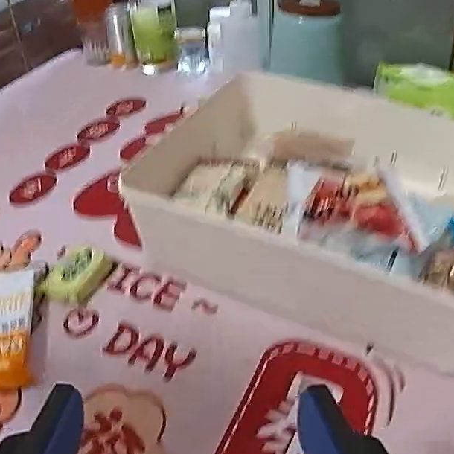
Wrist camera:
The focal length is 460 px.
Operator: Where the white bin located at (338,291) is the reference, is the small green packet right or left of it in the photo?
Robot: Left
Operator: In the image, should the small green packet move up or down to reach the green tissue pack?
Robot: Up
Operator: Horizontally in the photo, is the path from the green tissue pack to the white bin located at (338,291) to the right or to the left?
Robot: Left
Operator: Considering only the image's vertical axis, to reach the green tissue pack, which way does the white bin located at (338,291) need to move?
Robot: Up
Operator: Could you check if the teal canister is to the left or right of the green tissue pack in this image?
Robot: Left
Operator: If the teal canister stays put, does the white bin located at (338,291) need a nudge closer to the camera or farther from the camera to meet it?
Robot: Farther
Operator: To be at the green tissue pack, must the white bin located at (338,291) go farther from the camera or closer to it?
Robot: Farther
